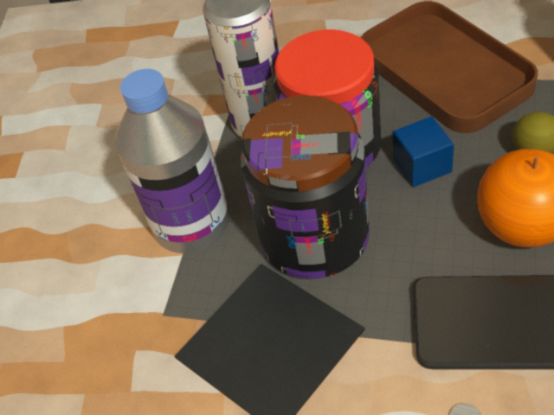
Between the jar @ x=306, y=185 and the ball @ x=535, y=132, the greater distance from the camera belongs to the ball.
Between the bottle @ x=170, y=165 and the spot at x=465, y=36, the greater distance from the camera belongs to the spot at x=465, y=36.
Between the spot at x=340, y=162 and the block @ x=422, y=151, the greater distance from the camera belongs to the block @ x=422, y=151.
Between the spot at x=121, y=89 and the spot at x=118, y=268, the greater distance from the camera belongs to the spot at x=118, y=268.
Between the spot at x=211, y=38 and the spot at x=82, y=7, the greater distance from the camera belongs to the spot at x=82, y=7.
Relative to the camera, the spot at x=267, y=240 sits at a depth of 56.4 cm.
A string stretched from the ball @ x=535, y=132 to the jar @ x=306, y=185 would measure 21.4 cm.
